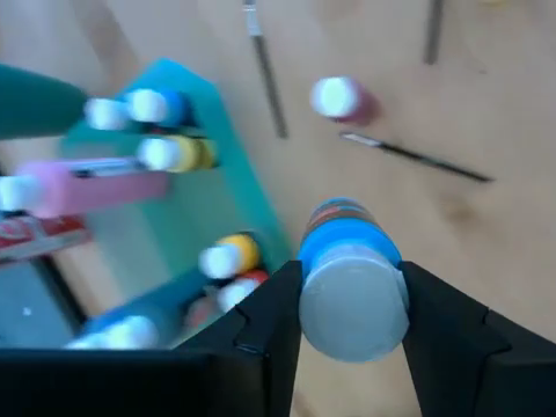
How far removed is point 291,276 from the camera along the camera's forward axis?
3.64 inches

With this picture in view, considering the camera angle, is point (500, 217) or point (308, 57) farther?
point (308, 57)

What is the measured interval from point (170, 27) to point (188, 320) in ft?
1.008

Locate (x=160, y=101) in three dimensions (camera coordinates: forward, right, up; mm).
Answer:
(327, -98, 90)

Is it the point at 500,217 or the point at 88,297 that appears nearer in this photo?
the point at 500,217

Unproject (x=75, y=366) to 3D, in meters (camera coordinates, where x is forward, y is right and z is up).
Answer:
(0.037, -0.019, -0.015)

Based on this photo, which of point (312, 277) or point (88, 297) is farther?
point (88, 297)

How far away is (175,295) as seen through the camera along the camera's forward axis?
331 millimetres

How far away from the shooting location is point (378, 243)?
10.4cm

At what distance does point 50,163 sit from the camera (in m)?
0.333

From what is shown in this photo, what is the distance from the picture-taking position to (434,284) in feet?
0.276

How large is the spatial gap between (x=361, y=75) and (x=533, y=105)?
148mm

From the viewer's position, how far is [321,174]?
0.374 meters

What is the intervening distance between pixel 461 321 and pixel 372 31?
1.071 ft

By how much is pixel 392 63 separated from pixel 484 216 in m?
0.160

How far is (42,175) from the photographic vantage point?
1.069 ft

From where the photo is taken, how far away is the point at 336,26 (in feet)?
1.131

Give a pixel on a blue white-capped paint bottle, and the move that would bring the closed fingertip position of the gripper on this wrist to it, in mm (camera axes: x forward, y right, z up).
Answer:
(346, 250), offset (-14, -3, 9)
